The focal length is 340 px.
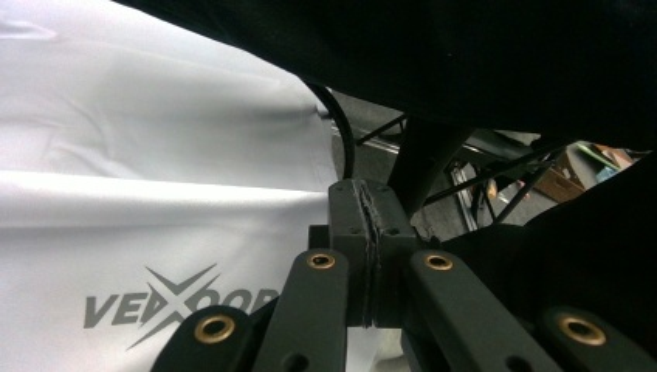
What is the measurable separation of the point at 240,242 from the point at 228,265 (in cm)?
1.4

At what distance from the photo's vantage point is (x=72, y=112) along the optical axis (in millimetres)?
196

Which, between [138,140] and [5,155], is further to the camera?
[138,140]

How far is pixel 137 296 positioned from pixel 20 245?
0.167 ft

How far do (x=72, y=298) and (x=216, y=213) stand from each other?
72 mm

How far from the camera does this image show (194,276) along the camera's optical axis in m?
0.169

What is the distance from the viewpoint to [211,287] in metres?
0.170

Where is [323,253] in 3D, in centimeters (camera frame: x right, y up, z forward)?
(-0.1, -1.5, 7.6)

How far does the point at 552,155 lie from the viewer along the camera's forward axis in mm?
873

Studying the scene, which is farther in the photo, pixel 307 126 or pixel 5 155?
pixel 307 126

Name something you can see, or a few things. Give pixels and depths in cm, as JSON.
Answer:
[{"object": "grey logo", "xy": [174, 303], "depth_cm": 15.8}]

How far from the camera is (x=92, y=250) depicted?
157mm

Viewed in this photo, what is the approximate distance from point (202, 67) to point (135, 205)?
0.461 feet

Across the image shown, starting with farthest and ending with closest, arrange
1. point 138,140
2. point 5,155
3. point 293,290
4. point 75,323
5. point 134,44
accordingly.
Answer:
point 134,44 → point 138,140 → point 5,155 → point 75,323 → point 293,290

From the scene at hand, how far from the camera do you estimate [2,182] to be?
0.144 meters

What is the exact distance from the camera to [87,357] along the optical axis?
118mm

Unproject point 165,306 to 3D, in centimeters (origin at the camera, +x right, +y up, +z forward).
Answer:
(-7.5, -5.5, 15.4)

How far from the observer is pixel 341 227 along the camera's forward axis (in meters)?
0.086
